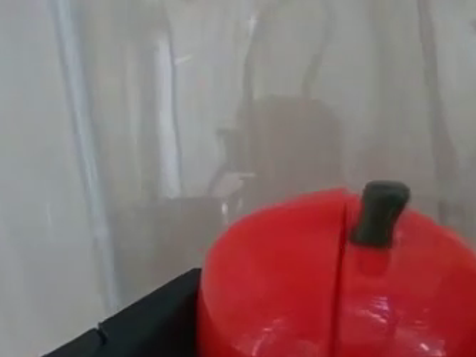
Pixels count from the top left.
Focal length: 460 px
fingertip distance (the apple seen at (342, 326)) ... 1.5 in
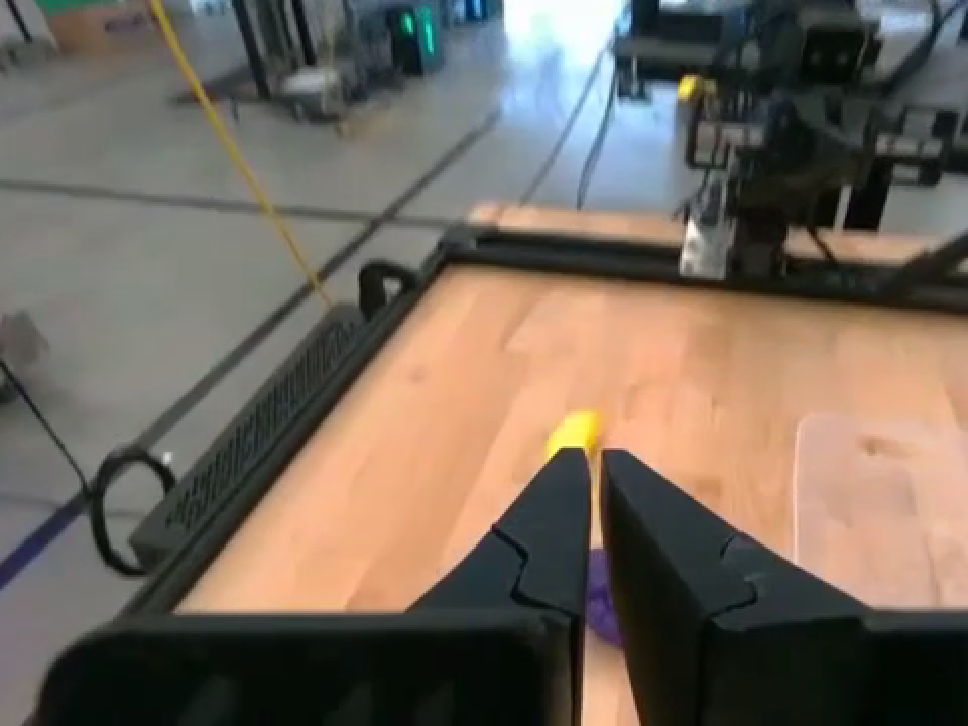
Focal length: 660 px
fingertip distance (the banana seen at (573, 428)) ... 16.3 in
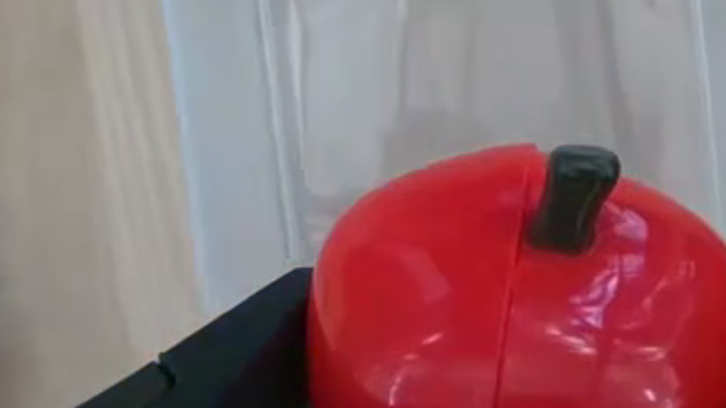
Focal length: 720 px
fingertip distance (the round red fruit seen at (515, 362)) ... 1.3 in
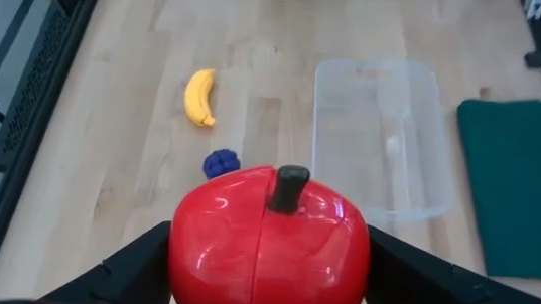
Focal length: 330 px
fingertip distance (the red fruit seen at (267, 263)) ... 1.4 in
